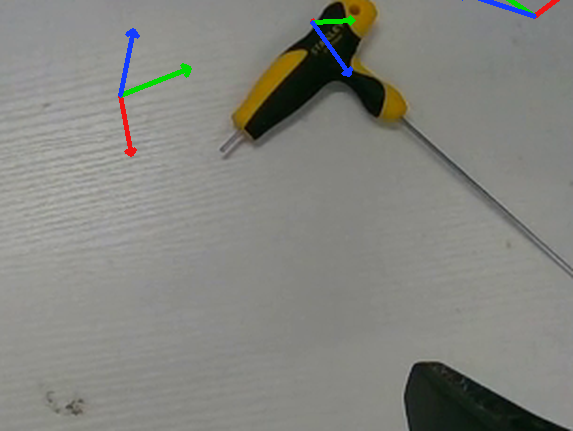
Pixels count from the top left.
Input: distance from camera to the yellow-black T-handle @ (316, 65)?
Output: 31 cm.
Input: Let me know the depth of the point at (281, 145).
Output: 32 cm.
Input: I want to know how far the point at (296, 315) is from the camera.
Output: 31 cm.
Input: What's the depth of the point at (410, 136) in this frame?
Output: 33 cm.
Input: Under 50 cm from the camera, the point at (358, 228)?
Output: Yes.
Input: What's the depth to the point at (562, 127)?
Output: 33 cm.
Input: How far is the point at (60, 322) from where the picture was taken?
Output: 30 cm.
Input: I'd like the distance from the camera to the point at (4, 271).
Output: 30 cm.
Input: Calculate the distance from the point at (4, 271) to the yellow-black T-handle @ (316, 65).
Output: 16 cm.
